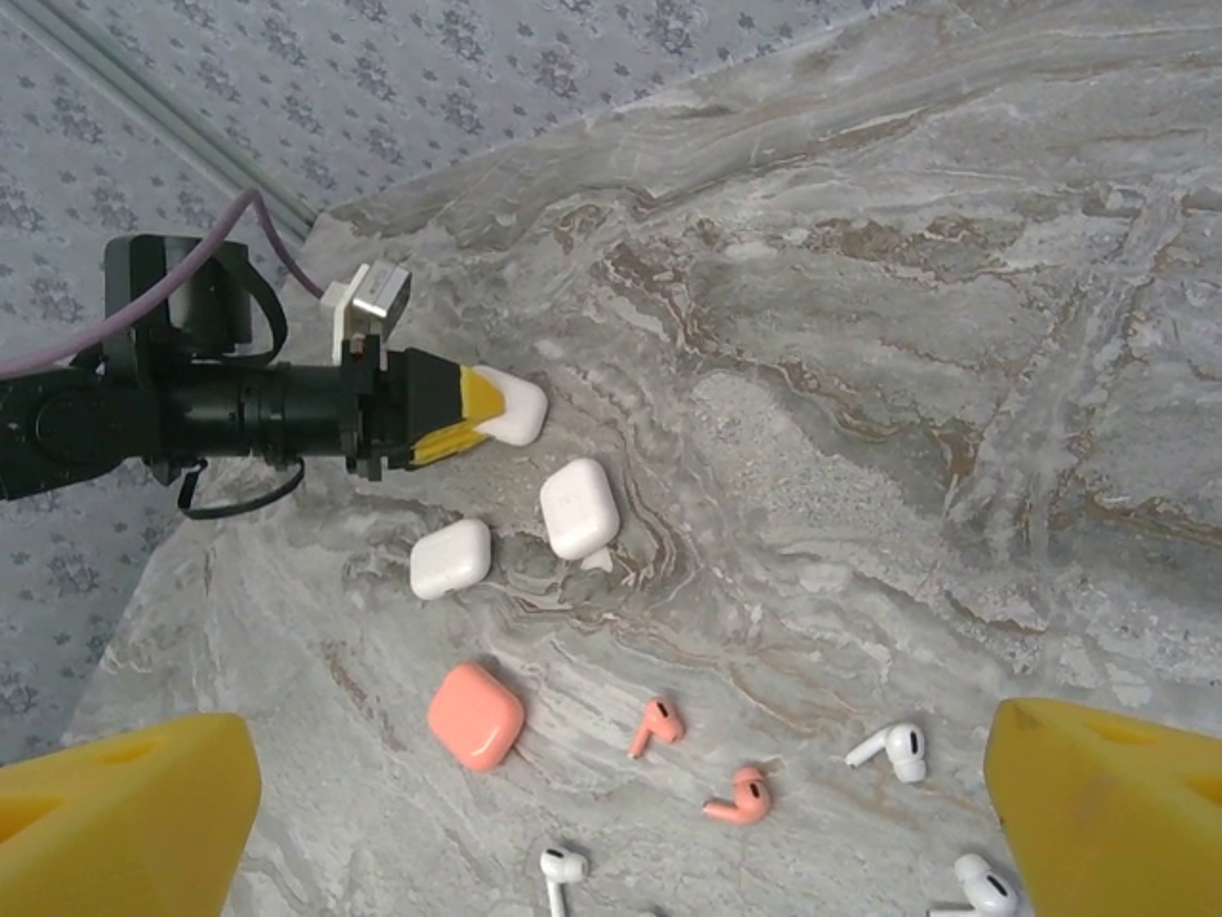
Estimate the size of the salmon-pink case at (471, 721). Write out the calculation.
True size ≈ 4.5 cm
Edge pixels: (449, 751), (502, 682)
Size in pixels = √((502 - 449)² + (751 - 682)²) = 87 px
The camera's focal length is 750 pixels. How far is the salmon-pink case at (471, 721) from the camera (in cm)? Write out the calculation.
Distance from the camera = focal length · true size / size in pixels = 750 · 4.5 / 87 = 38.8 cm
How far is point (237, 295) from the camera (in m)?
0.43
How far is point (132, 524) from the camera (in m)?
0.77
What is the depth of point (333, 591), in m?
0.55
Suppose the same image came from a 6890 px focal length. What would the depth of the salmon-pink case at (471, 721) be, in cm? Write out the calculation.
Distance from the camera = focal length · true size / size in pixels = 6890 · 4.5 / 87 = 356.4 cm
